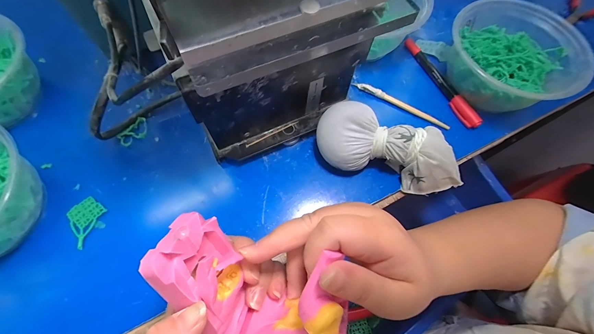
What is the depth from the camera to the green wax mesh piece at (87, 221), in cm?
24.9
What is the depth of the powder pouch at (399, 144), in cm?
26.0
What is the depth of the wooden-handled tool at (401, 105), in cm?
30.8
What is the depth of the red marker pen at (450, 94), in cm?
32.0
